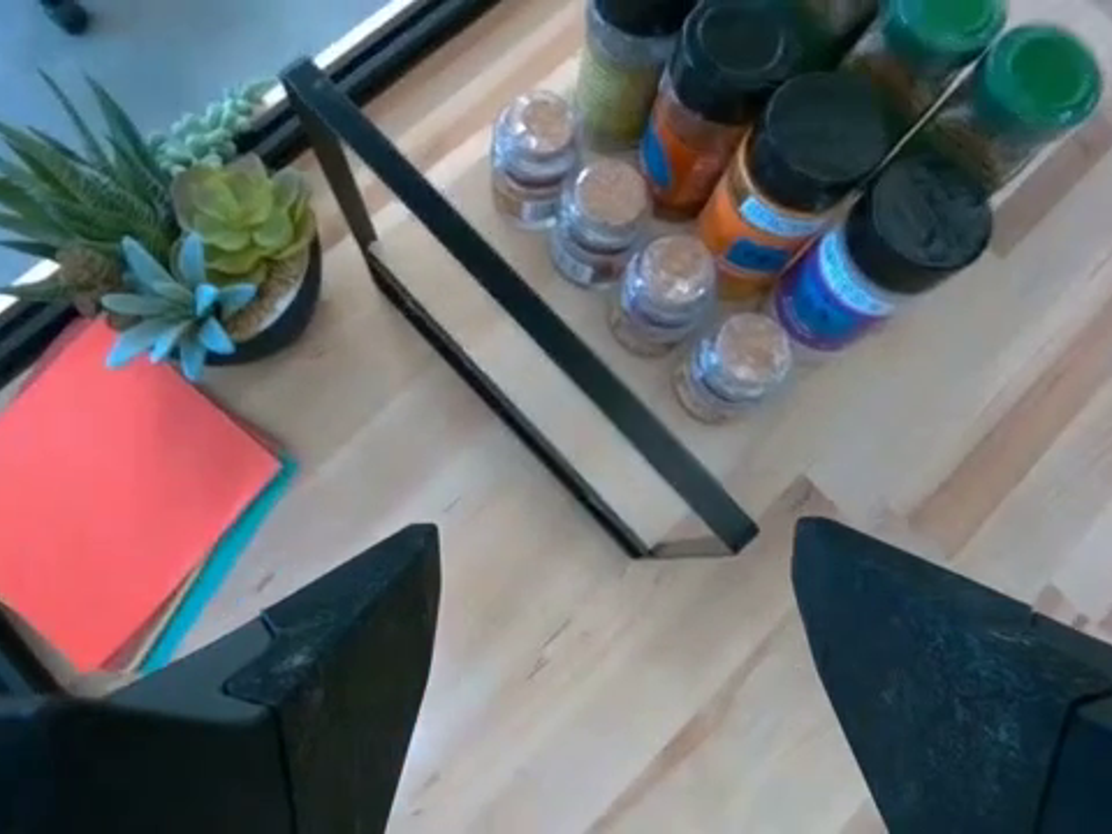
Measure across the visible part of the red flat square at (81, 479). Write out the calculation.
Actual span ≈ 12.0 cm
Endpoints: (5, 412), (189, 575)
Span in pixels = √((189 − 5)² + (575 − 412)²) = 246 px
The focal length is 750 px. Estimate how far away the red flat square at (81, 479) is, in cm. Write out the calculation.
Depth = focal length × actual span ÷ span in pixels = 750 × 12.0 ÷ 246 = 36.6 cm
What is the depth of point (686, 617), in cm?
37.7
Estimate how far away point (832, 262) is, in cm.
28.7
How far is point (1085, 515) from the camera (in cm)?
40.1
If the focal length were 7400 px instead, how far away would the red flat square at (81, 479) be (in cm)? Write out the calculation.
Depth = focal length × actual span ÷ span in pixels = 7400 × 12.0 ÷ 246 = 361.0 cm
